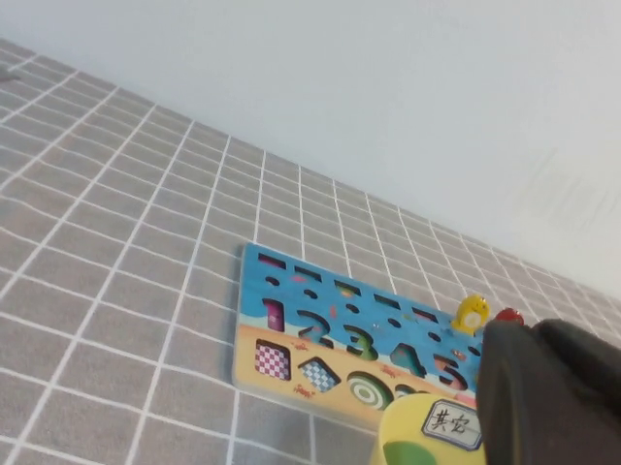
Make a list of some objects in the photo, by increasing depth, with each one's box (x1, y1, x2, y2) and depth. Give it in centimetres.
- yellow toy: [370, 393, 485, 465], 33.4 cm
- blue number puzzle board: [234, 244, 482, 425], 41.6 cm
- yellow toy: [451, 294, 490, 336], 51.5 cm

